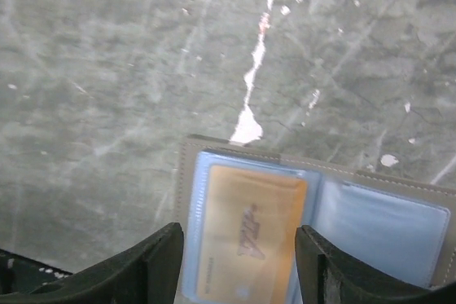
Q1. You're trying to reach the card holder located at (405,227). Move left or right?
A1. right

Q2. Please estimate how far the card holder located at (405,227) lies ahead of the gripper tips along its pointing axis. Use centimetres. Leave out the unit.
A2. 0.8

